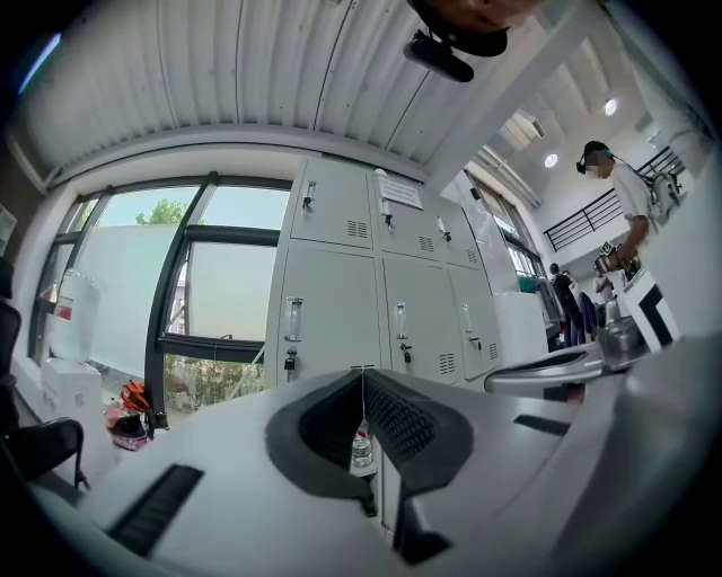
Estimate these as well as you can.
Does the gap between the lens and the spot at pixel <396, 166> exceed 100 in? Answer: nope
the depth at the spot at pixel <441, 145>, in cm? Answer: 131.4 cm
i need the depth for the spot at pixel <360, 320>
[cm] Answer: 44.2 cm
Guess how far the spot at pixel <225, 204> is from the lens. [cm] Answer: 117.6 cm
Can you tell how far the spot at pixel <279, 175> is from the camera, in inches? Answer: 52.2 in
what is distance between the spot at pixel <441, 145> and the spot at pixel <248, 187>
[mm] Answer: 1924 mm
